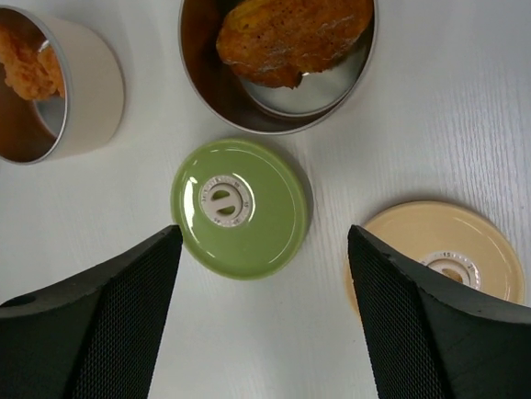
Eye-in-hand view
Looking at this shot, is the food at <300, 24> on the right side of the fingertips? yes
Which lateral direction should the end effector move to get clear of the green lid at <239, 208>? right
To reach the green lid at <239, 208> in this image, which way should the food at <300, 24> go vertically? down
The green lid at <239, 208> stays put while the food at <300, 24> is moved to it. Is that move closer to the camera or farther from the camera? farther
